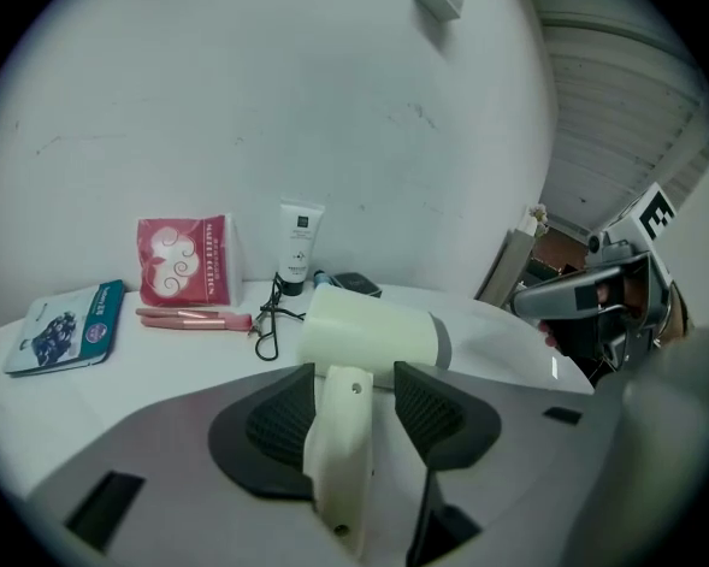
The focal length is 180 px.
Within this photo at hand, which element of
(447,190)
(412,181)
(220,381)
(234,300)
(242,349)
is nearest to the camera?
(220,381)

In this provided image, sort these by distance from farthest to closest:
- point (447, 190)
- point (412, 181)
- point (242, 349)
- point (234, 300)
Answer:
point (447, 190) > point (412, 181) > point (234, 300) > point (242, 349)

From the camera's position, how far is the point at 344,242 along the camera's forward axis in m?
0.28

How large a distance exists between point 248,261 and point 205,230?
0.07 m

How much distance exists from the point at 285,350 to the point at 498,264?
1.12 meters

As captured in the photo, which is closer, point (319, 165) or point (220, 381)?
point (220, 381)

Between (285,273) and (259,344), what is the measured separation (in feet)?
0.29

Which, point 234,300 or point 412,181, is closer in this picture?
point 234,300

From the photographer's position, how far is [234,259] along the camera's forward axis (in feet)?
0.60

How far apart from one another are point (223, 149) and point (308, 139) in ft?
0.32

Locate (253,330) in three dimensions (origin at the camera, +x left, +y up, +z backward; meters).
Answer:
(0.098, -0.046, -0.161)

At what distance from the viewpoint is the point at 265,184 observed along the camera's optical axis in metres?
0.18

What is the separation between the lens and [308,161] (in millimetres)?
190

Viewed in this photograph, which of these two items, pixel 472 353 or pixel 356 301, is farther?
pixel 472 353

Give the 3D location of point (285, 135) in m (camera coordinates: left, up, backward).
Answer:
(0.077, 0.165, -0.160)

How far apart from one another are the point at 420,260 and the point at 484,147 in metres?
0.37

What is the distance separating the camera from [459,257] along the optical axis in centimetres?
55.0

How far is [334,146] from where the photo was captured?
0.19m

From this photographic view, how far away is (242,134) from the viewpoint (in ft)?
0.45

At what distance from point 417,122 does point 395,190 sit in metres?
0.13

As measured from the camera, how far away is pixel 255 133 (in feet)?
0.47

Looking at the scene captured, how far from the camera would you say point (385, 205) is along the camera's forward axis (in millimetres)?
287

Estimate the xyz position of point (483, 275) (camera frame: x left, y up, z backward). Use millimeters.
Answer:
(-673, 40, -835)
